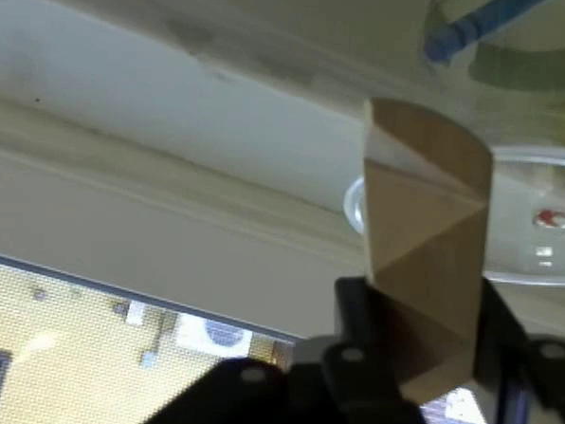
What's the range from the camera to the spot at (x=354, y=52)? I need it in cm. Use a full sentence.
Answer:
The depth of the spot at (x=354, y=52) is 26.5 centimetres.
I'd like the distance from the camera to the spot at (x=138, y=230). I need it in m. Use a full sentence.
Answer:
Looking through the camera, the spot at (x=138, y=230) is about 0.274 metres away.
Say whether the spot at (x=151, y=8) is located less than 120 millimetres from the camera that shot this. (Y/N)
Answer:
N.
